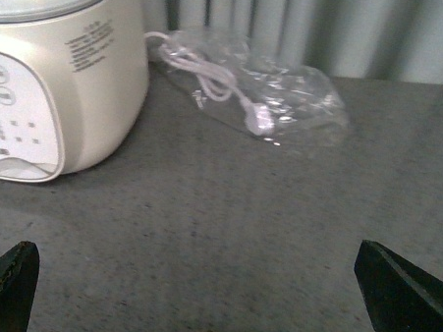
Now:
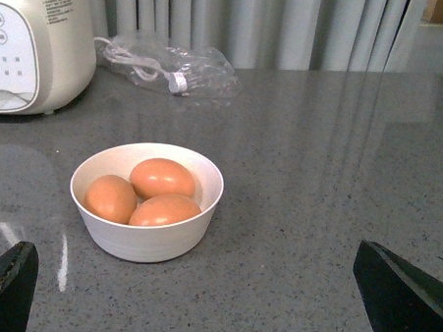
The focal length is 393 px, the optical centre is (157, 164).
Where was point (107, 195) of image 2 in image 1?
out of view
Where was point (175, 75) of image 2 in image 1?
[257, 109]
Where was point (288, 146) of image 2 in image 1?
hidden
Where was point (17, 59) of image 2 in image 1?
[30, 124]
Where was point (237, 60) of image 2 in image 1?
[343, 64]
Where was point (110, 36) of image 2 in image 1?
[170, 30]
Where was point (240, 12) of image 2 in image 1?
[359, 0]
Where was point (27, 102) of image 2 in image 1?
[49, 174]
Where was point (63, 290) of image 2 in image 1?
out of view
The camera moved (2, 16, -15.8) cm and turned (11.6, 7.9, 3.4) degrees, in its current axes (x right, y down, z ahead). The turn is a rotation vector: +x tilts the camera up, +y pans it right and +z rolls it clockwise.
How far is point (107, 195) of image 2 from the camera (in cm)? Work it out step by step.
Same point in image 1: out of view, so can't triangulate
Depth ≈ 30.1 cm
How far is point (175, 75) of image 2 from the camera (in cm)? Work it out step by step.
Same point in image 1: (257, 109)
Lens distortion: small
With the camera's turn undone = (257, 109) rotated by (-11.6, -7.9, -3.4) degrees = (199, 185)
Shift in y = 185 − 75 = 110 px
Pixels from centre = 185 − 164 = 21 px
Depth = (focal length × move down − pixels from centre × move ahead) / shift = (393 × 16 − 21 × (-15.8)) / 110 = (6288 − (-331.8)) / 110 = 6619.8 / 110 = 60.2 cm
